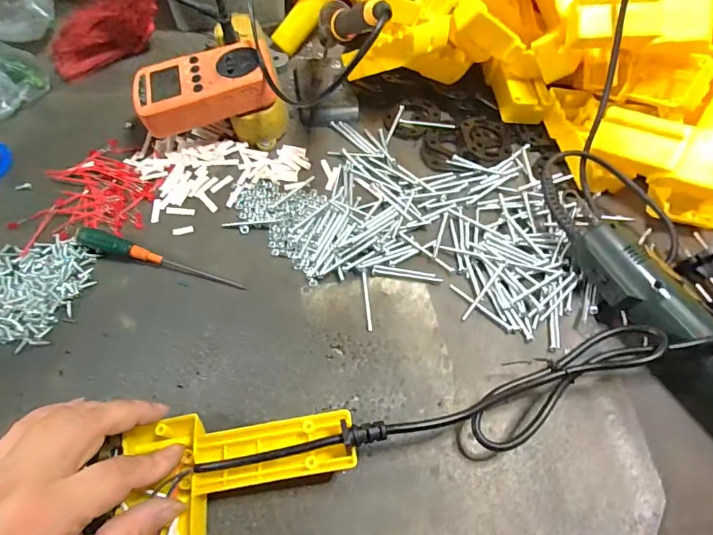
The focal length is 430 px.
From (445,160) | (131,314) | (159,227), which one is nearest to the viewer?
(131,314)

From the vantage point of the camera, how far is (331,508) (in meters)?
0.273

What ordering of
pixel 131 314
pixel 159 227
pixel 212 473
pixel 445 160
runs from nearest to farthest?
pixel 212 473 < pixel 131 314 < pixel 159 227 < pixel 445 160

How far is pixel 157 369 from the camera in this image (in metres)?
0.307

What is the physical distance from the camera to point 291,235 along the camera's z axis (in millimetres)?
371

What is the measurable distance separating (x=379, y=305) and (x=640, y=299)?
18.8 cm

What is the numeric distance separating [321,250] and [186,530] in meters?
0.216

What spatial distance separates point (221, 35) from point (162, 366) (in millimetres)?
358

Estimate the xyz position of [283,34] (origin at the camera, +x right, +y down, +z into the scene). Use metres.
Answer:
(-0.087, -0.275, 0.505)

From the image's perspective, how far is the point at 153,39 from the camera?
0.523 metres

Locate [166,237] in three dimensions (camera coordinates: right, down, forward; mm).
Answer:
(-166, -26, 366)

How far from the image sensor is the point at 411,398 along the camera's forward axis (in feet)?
1.009

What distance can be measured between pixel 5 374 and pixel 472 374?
33.9 cm

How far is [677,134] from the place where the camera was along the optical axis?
15.34 inches

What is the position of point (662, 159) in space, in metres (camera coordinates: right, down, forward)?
(0.262, -0.093, 0.393)

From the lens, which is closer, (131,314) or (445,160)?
(131,314)

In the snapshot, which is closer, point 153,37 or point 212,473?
point 212,473

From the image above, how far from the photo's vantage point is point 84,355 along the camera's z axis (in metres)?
0.309

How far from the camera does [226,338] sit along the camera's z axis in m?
0.325

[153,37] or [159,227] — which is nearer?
[159,227]

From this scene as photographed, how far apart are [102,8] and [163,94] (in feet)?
0.529

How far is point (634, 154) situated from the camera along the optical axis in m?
0.402

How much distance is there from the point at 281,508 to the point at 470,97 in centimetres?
43.4
